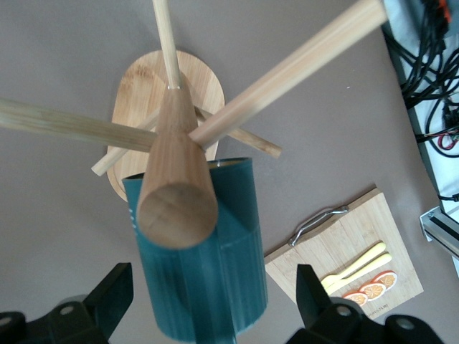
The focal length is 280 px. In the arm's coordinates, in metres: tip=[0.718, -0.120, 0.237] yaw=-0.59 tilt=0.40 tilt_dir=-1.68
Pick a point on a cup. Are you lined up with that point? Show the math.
Cup: pixel (204, 287)
Going straight down, the gripper lands at: (214, 280)
Error right in the picture ≈ -0.007 m
Error up in the picture ≈ 0.027 m (as if seen from straight overhead; perspective puts the point's pixel below the landing spot)
Picture right, in the arm's axes = (cos(yaw), sin(yaw)) = (cos(-0.59), sin(-0.59)) = (0.831, -0.556)
Picture up, in the arm's axes = (-sin(yaw), cos(yaw)) = (0.556, 0.831)
Move = error right * picture right + error up * picture up = -0.007 * (0.831, -0.556) + 0.027 * (0.556, 0.831) = (0.009, 0.026) m
Target = tip + move = (0.718, -0.120) + (0.009, 0.026) = (0.727, -0.094) m
Distance to move = sqrt(0.009^2 + 0.026^2) = 0.028 m
Lined up (within 0.02 m)? 0.028 >= 0.02, so no
